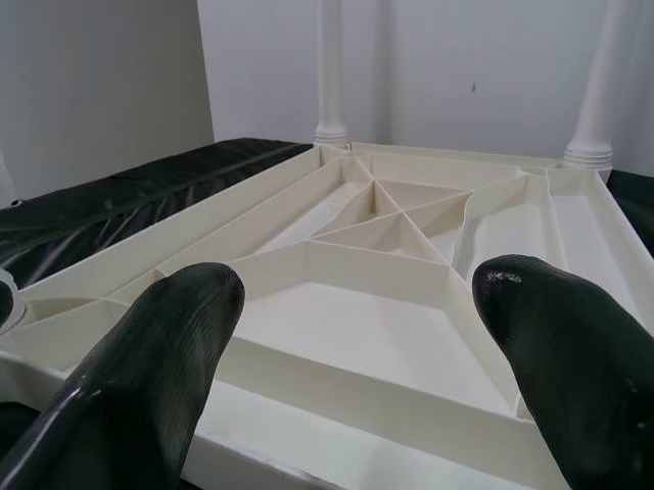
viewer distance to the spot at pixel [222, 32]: 80.2 centimetres
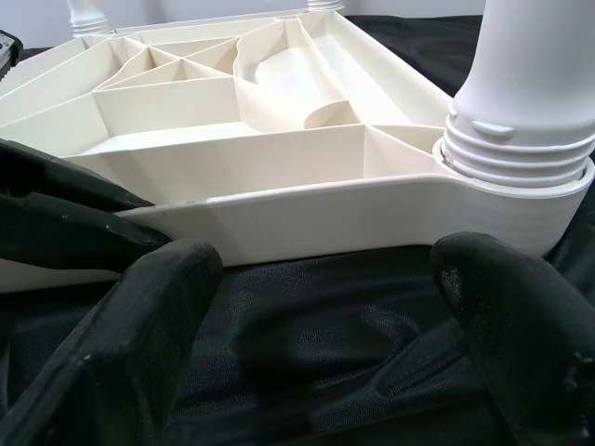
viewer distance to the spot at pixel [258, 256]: 14.6 centimetres
